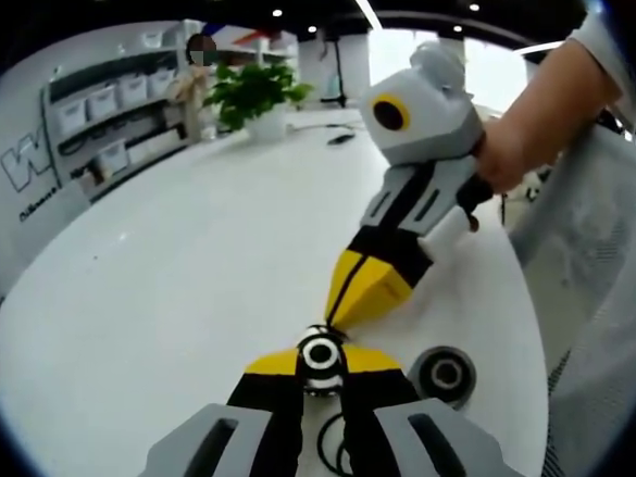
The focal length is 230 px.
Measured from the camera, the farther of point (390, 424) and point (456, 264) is point (456, 264).
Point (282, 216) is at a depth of 29 centimeters.
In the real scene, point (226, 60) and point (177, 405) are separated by 366 centimeters, point to point.
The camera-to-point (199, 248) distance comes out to 25 centimeters.
